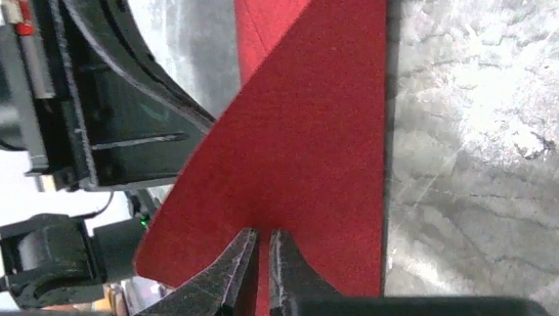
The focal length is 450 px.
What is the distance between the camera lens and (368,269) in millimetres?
156

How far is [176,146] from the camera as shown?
9.17 inches

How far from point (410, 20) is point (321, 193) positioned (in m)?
0.058

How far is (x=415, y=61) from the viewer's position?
0.130m

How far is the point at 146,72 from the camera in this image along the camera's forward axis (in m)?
0.238

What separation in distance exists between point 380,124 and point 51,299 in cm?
39.7

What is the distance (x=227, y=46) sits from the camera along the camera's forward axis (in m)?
0.242

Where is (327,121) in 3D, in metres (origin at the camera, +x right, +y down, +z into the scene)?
(0.014, -0.011, 0.134)

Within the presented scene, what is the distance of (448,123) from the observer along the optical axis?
12.2 centimetres

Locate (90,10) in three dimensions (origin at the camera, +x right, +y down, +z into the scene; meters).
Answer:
(-0.091, -0.071, 0.218)

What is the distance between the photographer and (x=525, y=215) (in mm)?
107

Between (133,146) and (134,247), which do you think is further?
(134,247)

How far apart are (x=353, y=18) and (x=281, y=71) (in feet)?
0.082

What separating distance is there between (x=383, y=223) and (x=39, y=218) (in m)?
0.383

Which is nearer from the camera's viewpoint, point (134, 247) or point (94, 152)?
point (94, 152)

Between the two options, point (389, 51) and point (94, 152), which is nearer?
point (389, 51)

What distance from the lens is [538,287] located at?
0.352ft
